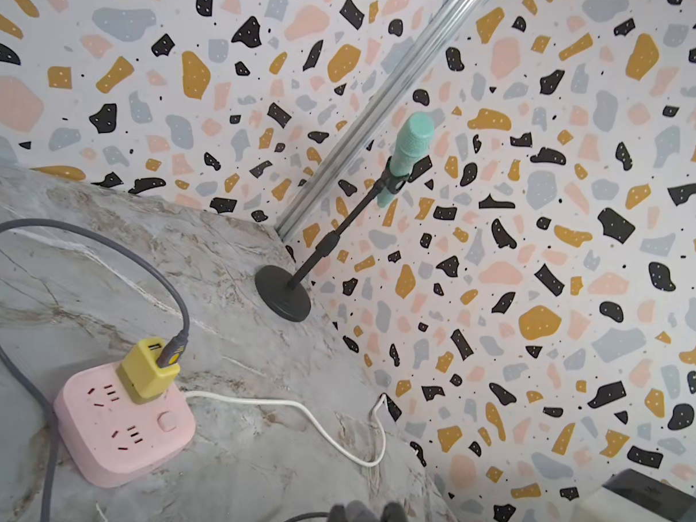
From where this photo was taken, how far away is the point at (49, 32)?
Roughly 45.1 cm from the viewpoint.
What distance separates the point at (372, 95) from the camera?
Depth: 78.8 cm.
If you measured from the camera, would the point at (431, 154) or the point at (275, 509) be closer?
Looks like the point at (275, 509).
